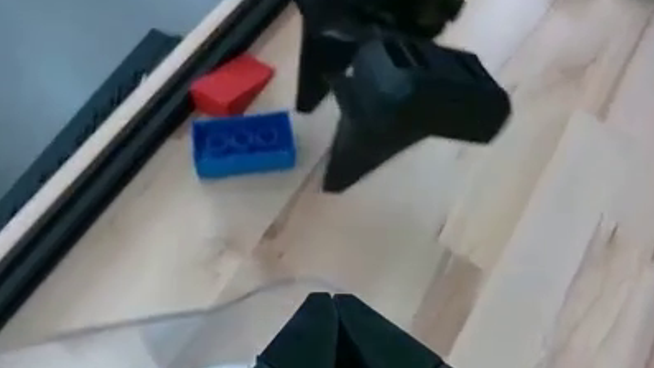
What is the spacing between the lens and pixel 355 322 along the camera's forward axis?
87mm

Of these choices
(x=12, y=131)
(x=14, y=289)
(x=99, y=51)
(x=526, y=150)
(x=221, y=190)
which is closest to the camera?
(x=14, y=289)

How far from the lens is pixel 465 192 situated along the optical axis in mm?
357

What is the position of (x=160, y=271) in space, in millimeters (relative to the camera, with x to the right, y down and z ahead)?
(-102, 53, 315)

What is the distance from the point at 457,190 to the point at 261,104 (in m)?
0.147

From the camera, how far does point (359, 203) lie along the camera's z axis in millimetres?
347

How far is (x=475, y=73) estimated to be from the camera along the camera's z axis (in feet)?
0.665

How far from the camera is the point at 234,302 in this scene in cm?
30.9

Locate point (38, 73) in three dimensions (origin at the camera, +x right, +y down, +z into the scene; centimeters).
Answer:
(-79.9, -30.6, 143.5)

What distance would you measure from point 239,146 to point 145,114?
0.069 meters

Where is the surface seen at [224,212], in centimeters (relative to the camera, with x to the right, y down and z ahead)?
(-6.6, 1.8, 33.8)

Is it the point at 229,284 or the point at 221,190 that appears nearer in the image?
the point at 229,284

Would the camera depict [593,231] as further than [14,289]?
Yes

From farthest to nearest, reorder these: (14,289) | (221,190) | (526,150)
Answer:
(526,150) → (221,190) → (14,289)

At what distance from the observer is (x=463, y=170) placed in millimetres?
364

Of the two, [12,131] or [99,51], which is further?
[99,51]

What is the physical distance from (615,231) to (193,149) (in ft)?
0.892

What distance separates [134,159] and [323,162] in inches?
4.91

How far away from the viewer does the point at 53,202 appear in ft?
1.034

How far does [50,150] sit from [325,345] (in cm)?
68.9

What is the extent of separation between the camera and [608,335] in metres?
0.316

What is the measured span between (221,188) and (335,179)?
106 mm

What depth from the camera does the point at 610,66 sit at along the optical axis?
417mm
